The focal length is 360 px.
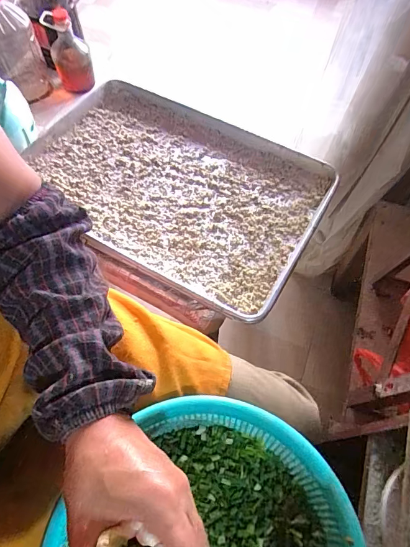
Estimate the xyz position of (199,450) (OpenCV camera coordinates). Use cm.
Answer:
(-0.6, 20.3, 41.5)

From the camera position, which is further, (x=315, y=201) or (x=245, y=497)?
(x=315, y=201)

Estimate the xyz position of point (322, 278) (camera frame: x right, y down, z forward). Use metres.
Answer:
(0.356, 0.016, 1.097)

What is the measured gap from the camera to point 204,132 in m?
0.873

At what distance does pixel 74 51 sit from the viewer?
1.705m

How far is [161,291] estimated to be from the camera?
26.22 inches

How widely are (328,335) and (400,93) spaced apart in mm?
598

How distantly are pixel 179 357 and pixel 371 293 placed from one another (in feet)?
1.584

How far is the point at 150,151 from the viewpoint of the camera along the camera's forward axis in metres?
0.835

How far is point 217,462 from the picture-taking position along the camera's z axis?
16.12 inches

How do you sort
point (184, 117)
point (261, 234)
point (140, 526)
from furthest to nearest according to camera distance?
point (184, 117), point (261, 234), point (140, 526)

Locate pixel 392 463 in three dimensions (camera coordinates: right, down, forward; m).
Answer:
(0.224, 0.227, 0.433)

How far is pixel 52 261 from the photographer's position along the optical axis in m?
0.311

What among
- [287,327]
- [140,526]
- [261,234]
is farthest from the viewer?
[287,327]

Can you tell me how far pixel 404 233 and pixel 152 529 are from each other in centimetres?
78.1

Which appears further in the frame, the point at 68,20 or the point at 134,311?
the point at 68,20

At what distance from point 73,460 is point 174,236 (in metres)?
0.496

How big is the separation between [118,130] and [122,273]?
397 millimetres

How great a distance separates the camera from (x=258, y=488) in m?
0.397

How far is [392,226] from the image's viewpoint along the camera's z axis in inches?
32.59

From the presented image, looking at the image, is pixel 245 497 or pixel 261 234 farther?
pixel 261 234

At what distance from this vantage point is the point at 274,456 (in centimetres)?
40.8

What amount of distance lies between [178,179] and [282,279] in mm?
323
